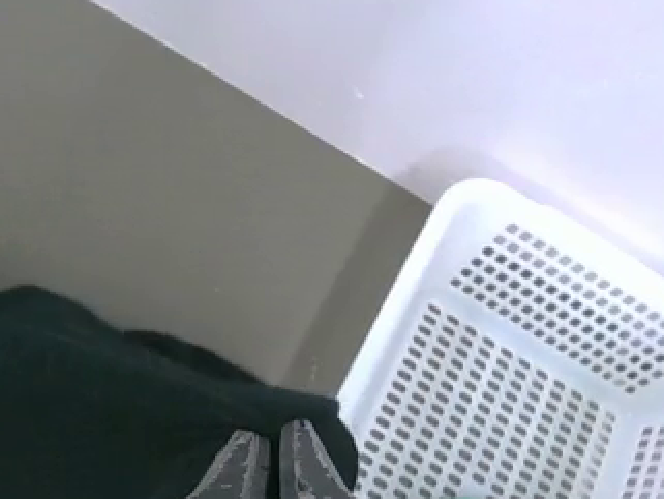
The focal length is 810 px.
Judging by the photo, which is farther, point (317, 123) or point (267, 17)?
point (317, 123)

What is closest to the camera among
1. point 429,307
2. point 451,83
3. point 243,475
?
point 243,475

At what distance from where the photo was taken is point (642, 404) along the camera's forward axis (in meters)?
0.600

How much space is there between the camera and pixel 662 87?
455 mm

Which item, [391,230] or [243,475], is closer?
[243,475]

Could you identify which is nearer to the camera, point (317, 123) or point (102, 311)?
point (102, 311)

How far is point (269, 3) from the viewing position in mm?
532

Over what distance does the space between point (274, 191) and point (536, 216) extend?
18.6cm

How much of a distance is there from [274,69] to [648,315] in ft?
1.007

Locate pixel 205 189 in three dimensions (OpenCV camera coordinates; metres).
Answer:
(-0.090, -0.042, 0.578)

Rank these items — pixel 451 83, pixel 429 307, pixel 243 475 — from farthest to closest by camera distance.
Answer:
pixel 429 307
pixel 451 83
pixel 243 475

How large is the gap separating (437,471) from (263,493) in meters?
0.469

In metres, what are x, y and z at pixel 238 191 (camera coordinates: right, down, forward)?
(-0.067, -0.041, 0.585)

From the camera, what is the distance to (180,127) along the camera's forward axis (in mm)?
590

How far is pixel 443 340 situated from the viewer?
1.922 feet

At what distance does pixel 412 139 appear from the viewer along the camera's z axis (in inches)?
22.83

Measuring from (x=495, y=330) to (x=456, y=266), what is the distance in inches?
2.58

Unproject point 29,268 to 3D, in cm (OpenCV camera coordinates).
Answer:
(-19.7, 1.2, 52.0)

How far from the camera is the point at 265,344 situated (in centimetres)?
55.0

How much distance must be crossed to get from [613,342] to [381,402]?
0.172 m

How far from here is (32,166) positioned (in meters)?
0.546

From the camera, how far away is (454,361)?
0.583 meters

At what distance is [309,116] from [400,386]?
0.208 m
